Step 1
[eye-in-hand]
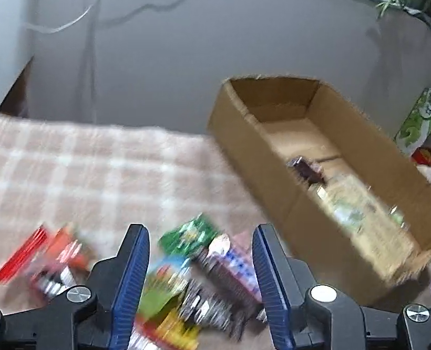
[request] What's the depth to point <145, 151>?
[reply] 12.1 inches.
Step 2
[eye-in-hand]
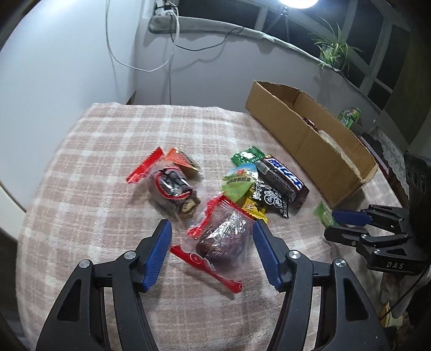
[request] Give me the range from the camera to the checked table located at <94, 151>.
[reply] 6.7 inches.
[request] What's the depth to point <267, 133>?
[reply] 10.5 inches.
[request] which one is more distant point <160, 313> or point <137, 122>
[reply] Point <137, 122>.
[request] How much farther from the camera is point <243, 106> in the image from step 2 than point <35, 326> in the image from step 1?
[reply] 24.8 inches.
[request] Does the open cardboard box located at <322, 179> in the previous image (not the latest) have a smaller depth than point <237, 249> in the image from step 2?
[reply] No.
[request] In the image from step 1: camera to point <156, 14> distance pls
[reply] 24.0 inches.
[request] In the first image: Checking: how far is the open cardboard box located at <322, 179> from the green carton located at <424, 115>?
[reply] 34.2 inches.
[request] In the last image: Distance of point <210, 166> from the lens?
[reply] 7.6 inches.
